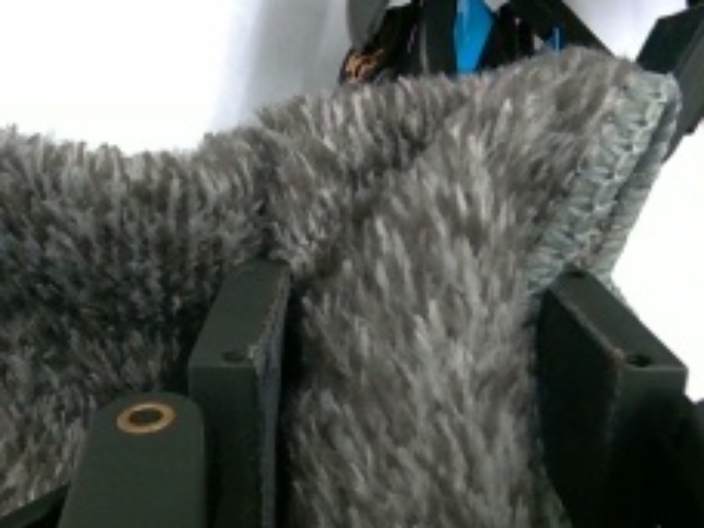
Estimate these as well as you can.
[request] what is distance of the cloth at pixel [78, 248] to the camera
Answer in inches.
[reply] 3.8
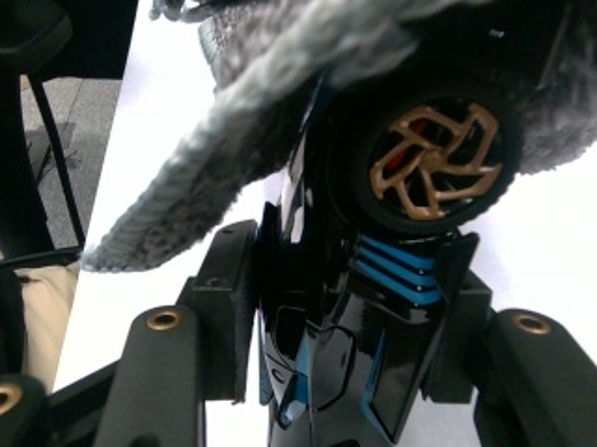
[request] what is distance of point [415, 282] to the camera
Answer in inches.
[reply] 2.8
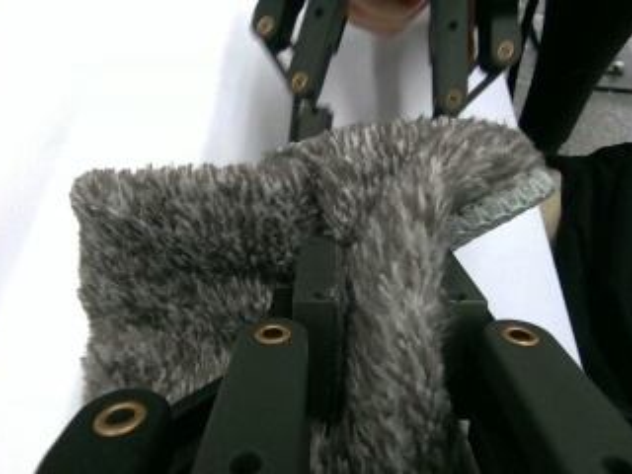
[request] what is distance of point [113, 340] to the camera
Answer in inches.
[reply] 4.4
